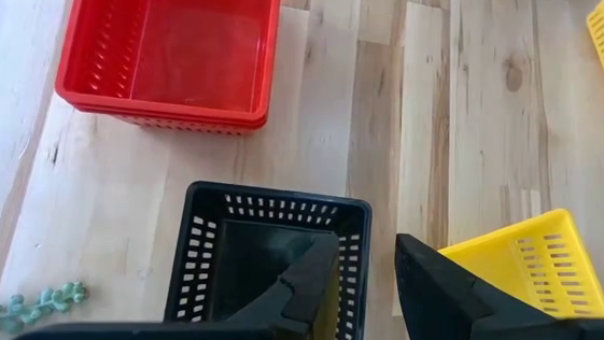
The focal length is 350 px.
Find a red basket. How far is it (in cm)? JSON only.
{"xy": [168, 54], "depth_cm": 26.6}
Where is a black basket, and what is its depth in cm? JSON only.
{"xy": [240, 216], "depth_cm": 25.4}
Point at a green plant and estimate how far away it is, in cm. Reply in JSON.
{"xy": [17, 316], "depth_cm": 21.9}
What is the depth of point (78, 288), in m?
0.228
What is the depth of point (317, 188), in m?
0.277
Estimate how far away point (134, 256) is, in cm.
24.4
